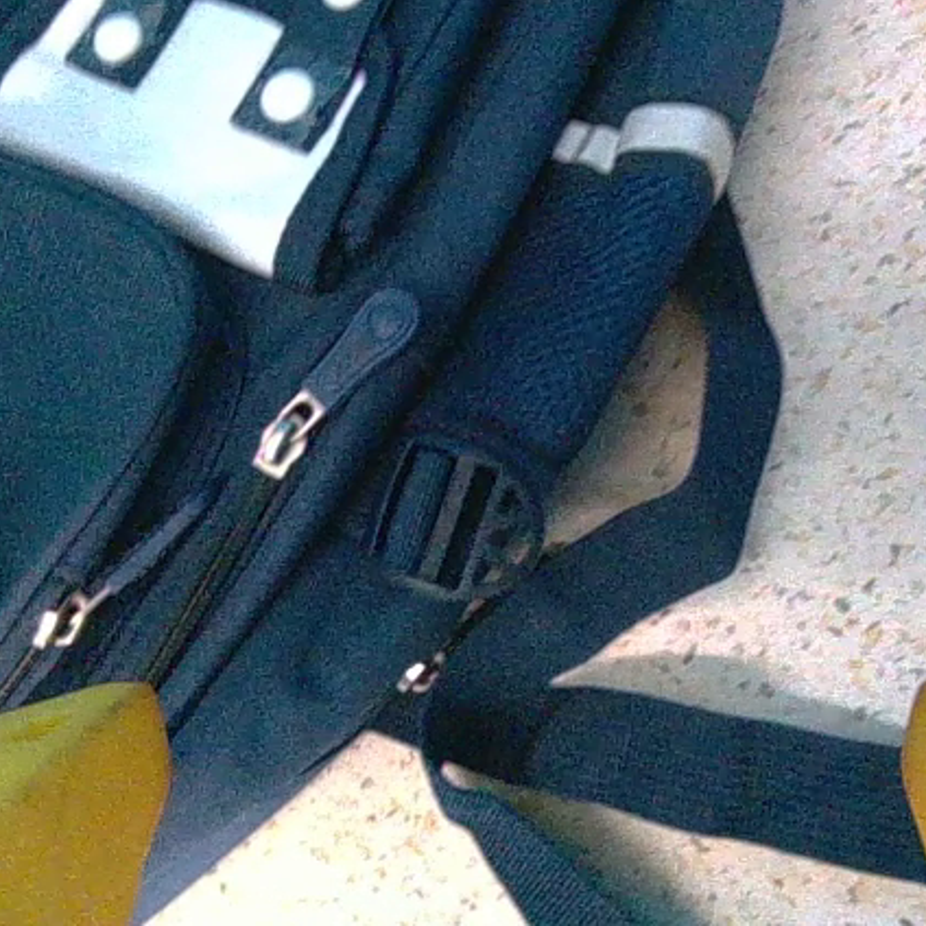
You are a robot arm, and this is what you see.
Q: Excluding the object nearer the left edge of the view, which one remains, the buckle at pixel <457, 516> or the strap at pixel <693, 752>?
A: The strap
Q: Sweeping your eyes across this photo in one direction, from which side, right or left, should you start so that the buckle at pixel <457, 516> is seen before the strap at pixel <693, 752>?
A: Left
Q: If a horizontal line sweeps down the photo from its top edge, which would it touch first, the strap at pixel <693, 752> or the buckle at pixel <457, 516>?
A: The buckle
